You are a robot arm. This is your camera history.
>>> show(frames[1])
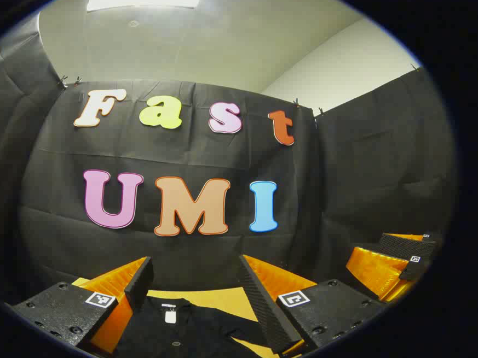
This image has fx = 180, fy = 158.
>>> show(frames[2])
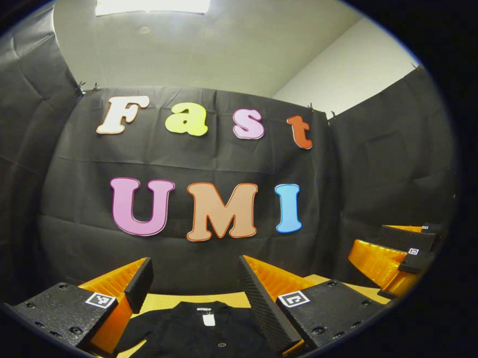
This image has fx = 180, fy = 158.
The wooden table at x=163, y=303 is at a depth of 18.6 in.
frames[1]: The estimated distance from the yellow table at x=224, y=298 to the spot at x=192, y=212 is 19.1 in.
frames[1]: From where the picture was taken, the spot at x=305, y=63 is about 56.1 in away.
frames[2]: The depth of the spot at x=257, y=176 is 33.3 in.
